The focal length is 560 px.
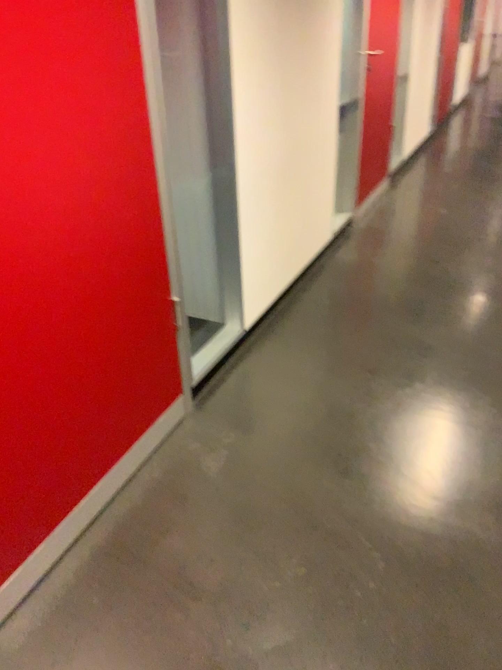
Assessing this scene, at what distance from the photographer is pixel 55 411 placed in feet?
4.74

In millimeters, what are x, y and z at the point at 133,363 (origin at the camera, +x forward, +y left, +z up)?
(1743, 364, -113)

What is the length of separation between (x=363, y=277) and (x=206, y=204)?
1.18 meters

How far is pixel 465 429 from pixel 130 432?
1.17 m

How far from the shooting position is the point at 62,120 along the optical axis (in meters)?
1.29

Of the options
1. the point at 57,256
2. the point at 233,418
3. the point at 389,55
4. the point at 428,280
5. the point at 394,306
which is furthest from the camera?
the point at 389,55

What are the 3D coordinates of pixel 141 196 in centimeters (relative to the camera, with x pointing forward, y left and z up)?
(162, 32, 38)

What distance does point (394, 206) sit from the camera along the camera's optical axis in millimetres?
4332

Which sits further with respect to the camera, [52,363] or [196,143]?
[196,143]

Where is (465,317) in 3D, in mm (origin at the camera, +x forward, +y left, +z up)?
(2711, -1047, 54)

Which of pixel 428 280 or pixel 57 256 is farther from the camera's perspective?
pixel 428 280

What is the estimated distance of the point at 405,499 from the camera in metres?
1.72

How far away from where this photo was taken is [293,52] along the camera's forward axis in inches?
94.9

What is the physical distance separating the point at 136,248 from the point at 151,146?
0.30 meters

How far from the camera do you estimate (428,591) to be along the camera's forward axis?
1.45m

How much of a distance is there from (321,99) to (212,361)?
1507 millimetres

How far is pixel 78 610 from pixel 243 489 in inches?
23.0

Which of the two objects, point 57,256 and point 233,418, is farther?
point 233,418

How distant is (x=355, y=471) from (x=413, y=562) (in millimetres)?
366

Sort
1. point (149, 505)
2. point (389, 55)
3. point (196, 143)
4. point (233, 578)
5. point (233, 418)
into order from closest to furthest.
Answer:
point (233, 578) → point (149, 505) → point (233, 418) → point (196, 143) → point (389, 55)

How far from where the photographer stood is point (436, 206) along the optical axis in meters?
4.23

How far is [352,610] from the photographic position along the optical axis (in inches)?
55.4

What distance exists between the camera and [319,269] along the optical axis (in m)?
3.28
